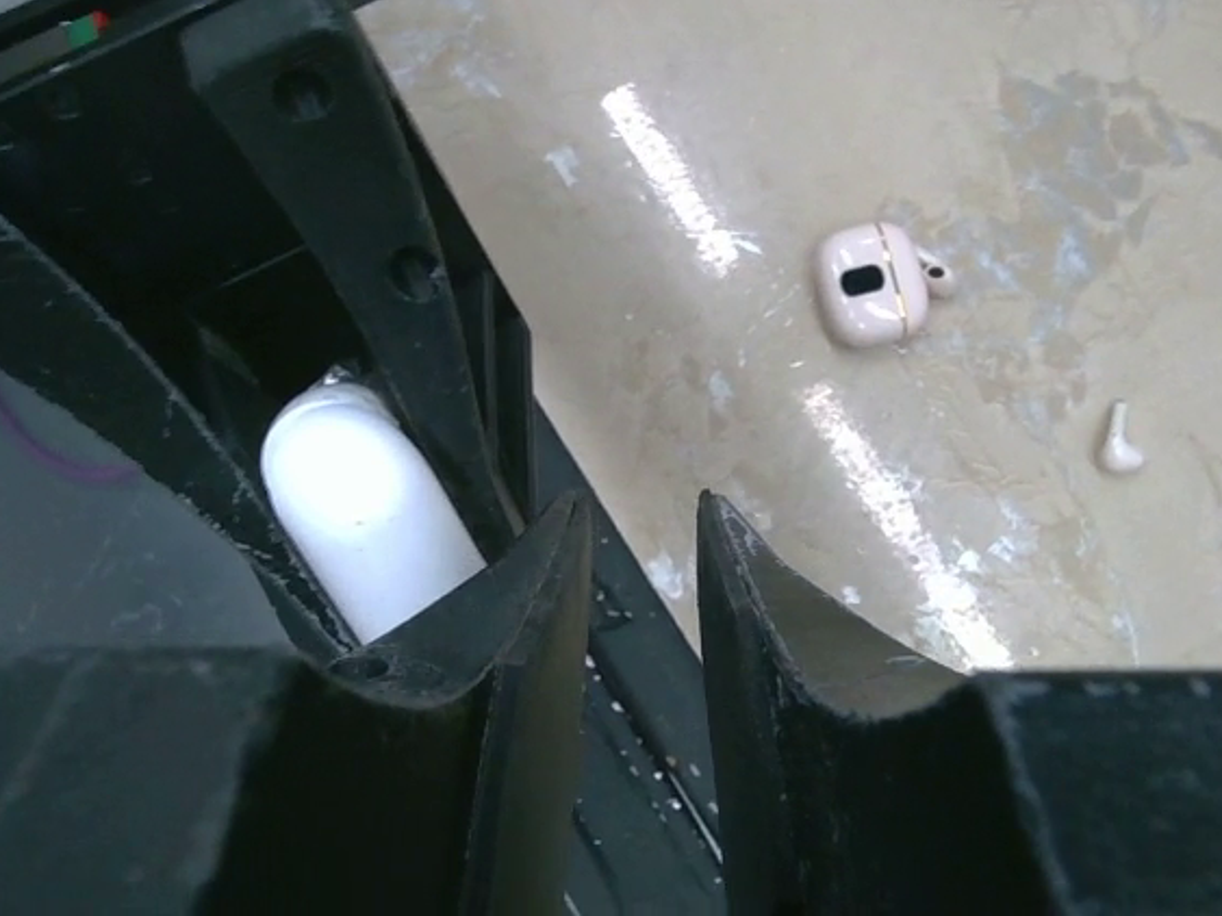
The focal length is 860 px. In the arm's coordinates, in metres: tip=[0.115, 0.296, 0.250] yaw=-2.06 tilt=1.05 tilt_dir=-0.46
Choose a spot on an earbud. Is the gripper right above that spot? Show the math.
Earbud: pixel (1121, 459)
Where the gripper would land: (680, 541)
Gap right in the image ≈ 0.190 m
Gap up in the image ≈ 0.033 m
Image right, in the arm's axes = (cos(yaw), sin(yaw)) = (cos(-2.06), sin(-2.06)) = (-0.470, -0.883)
Image up, in the arm's axes = (-sin(yaw), cos(yaw)) = (0.883, -0.470)
Move = gap right × image right + gap up × image up = 0.190 × (-0.470, -0.883) + 0.033 × (0.883, -0.470) = (-0.060, -0.183) m
Goal = tip + move = (0.115, 0.296) + (-0.060, -0.183) = (0.055, 0.113) m
Distance to move = √((-0.060)² + (-0.183)²) = 0.193 m
Lined up (within 0.02 m)? 0.193 ≥ 0.02, so no
